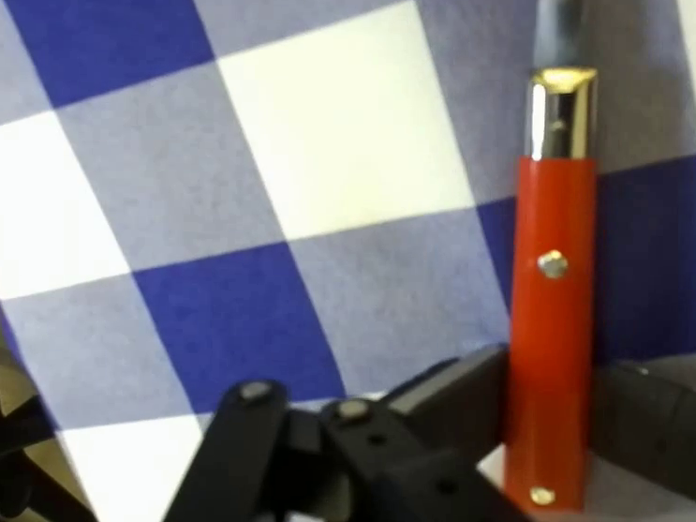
### What's the straight distance from the point at (513, 69) over to the point at (498, 311) (cm)? Return JSON.
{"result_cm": 5.2}

### What's the straight distance from the point at (66, 477) over to the point at (7, 474) (cm)? Return JSON.
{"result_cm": 37.0}

### What's the straight distance from the point at (211, 280) over to the point at (373, 149) (cm)? Return JSON.
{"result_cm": 5.4}

### From this vantage point, how far off is the point at (513, 69) (cm)? Return JSON.
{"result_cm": 13.1}

### Report the depth value at the point at (211, 280). Report lengths in cm. Return JSON.
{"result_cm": 17.0}

### Check whether the distance from the camera to the point at (14, 322) exceeds 9 cm. Return JSON.
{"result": true}

